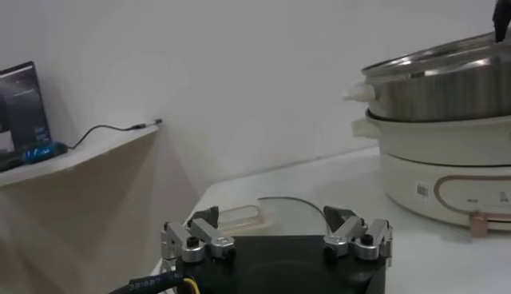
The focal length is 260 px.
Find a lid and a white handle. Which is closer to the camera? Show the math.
Lid: pixel (473, 52), depth: about 26.1 cm
White handle: pixel (361, 93), depth: about 39.2 cm
Compare the depths: 26.1 < 39.2
Closer: lid
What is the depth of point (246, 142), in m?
0.736
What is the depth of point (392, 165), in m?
0.390
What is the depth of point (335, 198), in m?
0.501
